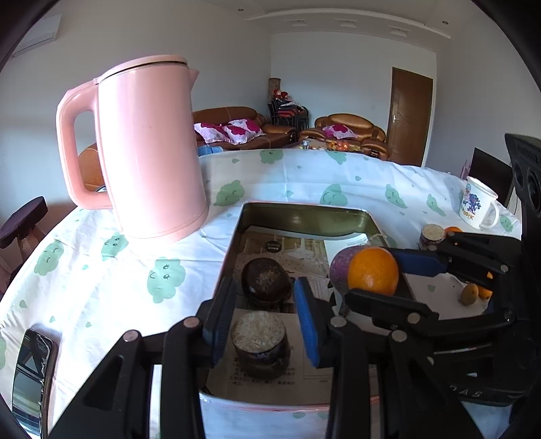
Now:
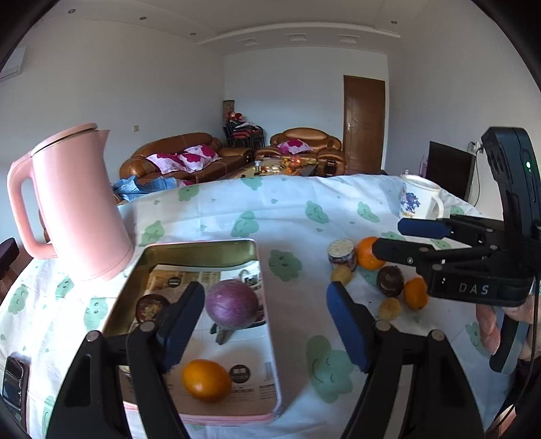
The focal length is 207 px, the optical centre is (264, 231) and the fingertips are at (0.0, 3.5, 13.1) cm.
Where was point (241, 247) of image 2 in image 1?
[348, 217]
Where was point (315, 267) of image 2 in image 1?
[407, 246]
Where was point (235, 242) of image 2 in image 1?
[346, 210]
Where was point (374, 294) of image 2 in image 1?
[455, 280]
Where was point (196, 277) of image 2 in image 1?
[298, 243]
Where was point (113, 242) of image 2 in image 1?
[192, 196]
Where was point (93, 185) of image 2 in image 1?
[179, 125]
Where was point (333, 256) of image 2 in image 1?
[427, 238]
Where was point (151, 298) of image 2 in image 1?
[264, 262]
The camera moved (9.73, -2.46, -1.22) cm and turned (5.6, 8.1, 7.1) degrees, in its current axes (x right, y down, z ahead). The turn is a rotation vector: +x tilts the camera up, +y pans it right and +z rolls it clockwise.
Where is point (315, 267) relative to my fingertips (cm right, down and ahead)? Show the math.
Match in image 1: (407, 246)
Lens distortion: too large to triangulate
Depth by eye ~ 27.2 cm
Right of the camera ~ 6.8 cm
Down from the camera ~ 4.9 cm
Offset = (right, down, depth) - fingertips = (6.8, 4.9, 27.2) - (0.0, 3.5, 13.1) = (6.8, 1.4, 14.1) cm
Between the fingers? no
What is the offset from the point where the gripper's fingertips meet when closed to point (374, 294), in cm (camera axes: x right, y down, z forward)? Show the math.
Match in image 1: (455, 280)
Lens distortion: too large to triangulate
Depth by eye ~ 22.0 cm
Right of the camera ~ 13.4 cm
Down from the camera ~ 7.8 cm
Offset = (right, down, depth) - fingertips = (13.4, 7.8, 22.0) - (0.0, 3.5, 13.1) = (13.4, 4.3, 8.9) cm
Between the fingers? no
